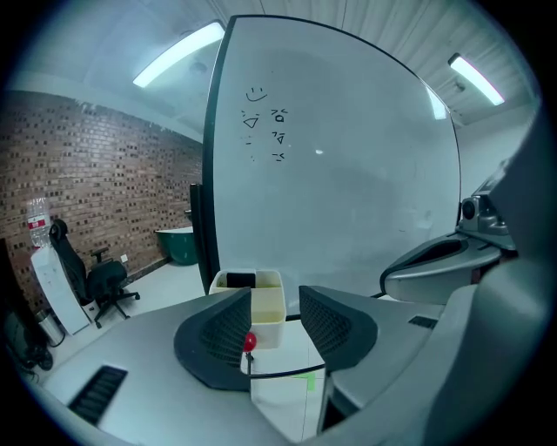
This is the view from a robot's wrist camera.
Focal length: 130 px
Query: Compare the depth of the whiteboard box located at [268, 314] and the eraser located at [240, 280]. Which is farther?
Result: The eraser
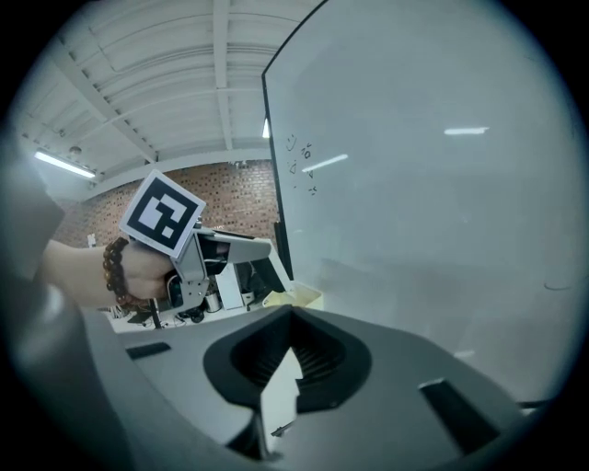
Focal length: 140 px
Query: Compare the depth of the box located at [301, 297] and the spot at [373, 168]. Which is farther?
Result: The box located at [301, 297]
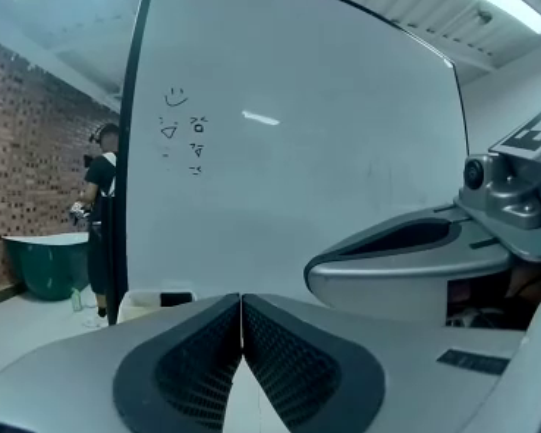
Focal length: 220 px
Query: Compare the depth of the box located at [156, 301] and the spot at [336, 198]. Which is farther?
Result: The spot at [336, 198]
